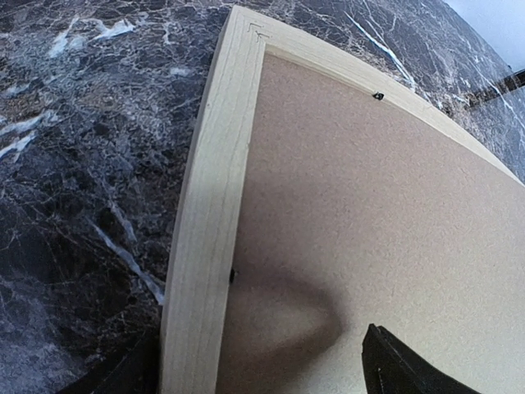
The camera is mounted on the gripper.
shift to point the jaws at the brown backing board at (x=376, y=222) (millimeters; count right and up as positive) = +60, +20
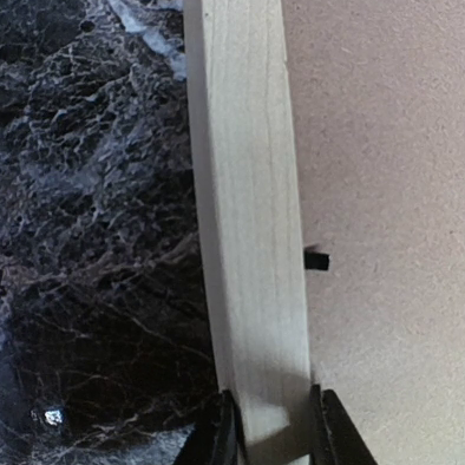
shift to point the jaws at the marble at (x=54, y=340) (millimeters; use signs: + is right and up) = -57, +15
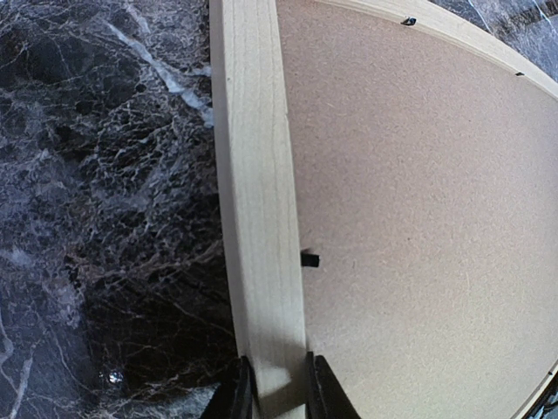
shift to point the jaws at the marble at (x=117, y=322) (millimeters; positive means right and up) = -57, +13
